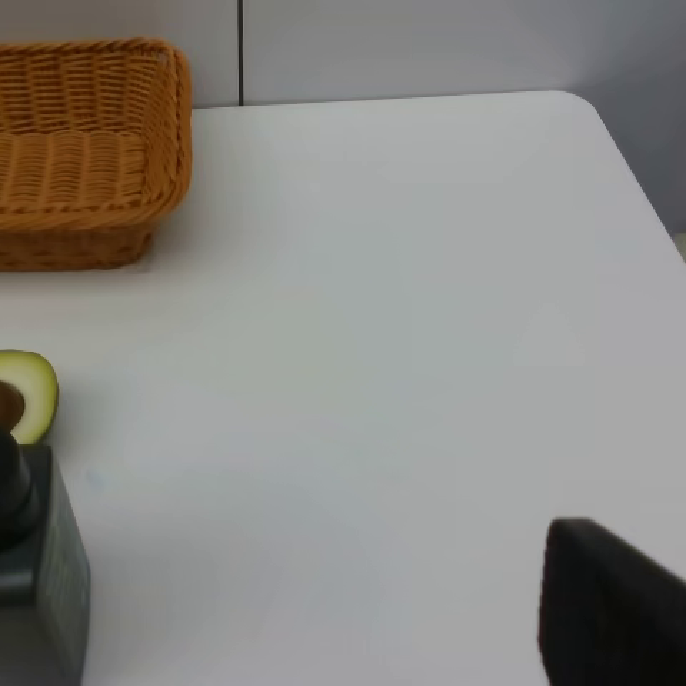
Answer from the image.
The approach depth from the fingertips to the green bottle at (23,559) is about 154 mm.
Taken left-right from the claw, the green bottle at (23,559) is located 75 mm to the left.
